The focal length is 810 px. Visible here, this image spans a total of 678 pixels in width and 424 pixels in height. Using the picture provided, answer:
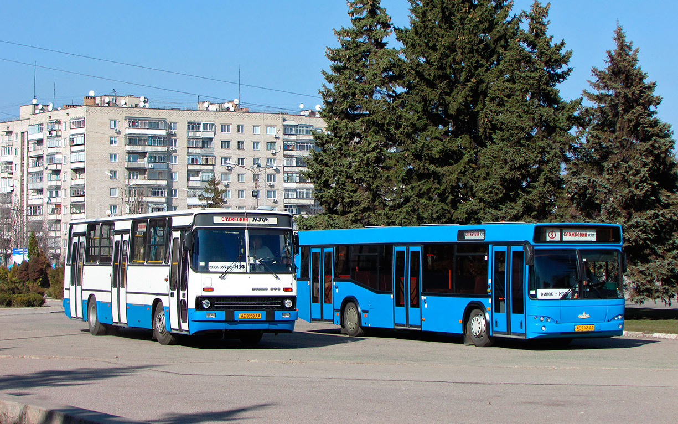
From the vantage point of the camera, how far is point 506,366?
46.4 ft

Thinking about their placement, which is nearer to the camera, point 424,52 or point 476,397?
point 476,397

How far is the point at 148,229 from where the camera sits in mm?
19172

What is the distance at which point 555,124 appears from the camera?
3103cm

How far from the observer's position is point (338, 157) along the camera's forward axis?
39625mm

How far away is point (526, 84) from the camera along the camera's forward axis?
31438 millimetres

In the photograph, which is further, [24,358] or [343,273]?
[343,273]

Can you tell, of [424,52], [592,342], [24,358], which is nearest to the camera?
[24,358]

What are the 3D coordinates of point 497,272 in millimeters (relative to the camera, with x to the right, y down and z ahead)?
(3473, 1325, 17797)

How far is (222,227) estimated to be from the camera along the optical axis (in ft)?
56.9

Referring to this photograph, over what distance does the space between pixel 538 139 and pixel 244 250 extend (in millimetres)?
16857

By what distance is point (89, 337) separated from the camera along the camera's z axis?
2114cm

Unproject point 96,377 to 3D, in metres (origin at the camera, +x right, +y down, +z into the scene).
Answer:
(-3.74, 2.54, 12.53)

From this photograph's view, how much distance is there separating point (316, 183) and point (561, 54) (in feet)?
44.8

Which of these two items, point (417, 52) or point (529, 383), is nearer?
point (529, 383)

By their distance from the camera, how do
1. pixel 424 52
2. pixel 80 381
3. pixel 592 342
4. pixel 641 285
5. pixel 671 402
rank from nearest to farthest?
pixel 671 402, pixel 80 381, pixel 592 342, pixel 641 285, pixel 424 52

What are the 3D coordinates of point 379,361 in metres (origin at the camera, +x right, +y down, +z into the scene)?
(0.75, 2.75, 15.03)

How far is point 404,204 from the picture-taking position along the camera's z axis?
3631 cm

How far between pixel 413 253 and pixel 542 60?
14.7m

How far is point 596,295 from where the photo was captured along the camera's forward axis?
17.4m

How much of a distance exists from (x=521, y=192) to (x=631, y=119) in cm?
538

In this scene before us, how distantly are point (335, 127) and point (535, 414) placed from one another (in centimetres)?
3127

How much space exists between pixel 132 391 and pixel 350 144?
101ft
